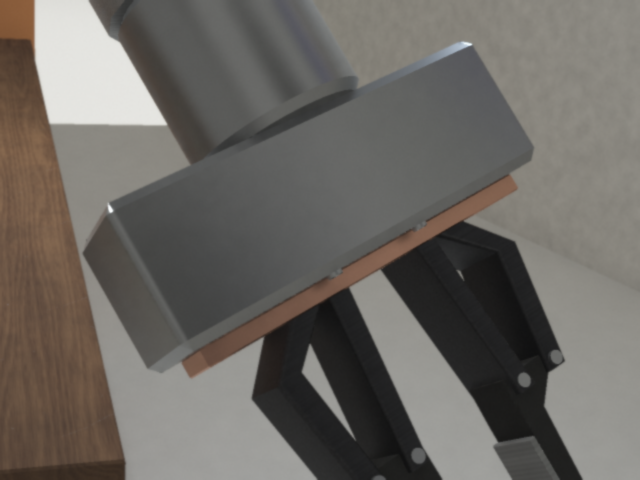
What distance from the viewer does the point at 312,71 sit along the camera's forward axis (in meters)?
0.29

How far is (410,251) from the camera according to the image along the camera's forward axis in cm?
30.9

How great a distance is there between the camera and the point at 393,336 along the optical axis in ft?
10.59

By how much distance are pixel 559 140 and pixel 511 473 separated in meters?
3.90

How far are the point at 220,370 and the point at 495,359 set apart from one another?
2.64 m

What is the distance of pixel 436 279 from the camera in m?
0.31

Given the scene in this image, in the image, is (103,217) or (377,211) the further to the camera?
(377,211)

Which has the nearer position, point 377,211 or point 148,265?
point 148,265

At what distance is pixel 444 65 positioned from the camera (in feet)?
1.05

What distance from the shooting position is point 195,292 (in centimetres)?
26.6

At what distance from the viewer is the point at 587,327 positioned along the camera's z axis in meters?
3.44

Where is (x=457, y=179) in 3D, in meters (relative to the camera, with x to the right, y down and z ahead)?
(0.043, -0.019, 0.310)

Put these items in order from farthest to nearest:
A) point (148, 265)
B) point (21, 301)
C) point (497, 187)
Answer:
point (21, 301), point (497, 187), point (148, 265)

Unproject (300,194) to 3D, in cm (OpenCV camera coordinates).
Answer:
(-0.6, -1.3, 28.7)

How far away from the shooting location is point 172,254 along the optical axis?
10.49 inches

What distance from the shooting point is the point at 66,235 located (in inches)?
45.56

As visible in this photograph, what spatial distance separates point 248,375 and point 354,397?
2618 millimetres

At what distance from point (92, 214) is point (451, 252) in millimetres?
3920

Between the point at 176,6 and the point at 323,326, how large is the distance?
104 millimetres

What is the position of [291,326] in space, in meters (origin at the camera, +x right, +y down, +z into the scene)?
(-0.008, 0.025, 0.283)

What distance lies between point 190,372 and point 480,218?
4.32m

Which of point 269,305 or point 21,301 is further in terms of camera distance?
point 21,301

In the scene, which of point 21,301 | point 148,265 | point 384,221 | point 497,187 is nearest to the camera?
point 148,265
